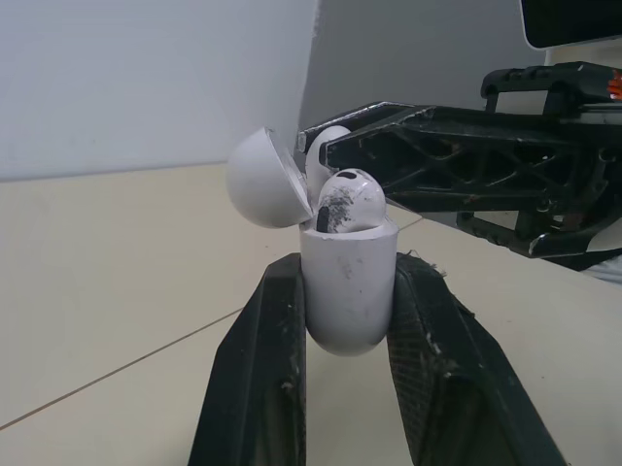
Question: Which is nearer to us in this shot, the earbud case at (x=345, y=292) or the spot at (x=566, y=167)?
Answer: earbud case at (x=345, y=292)

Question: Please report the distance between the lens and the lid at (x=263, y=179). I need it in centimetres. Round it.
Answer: 7

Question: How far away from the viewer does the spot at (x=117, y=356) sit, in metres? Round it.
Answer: 0.26

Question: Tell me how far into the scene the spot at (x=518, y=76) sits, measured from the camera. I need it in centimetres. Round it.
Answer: 12

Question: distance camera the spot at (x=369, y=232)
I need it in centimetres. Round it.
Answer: 7

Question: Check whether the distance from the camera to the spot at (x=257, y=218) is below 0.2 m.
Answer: Yes.

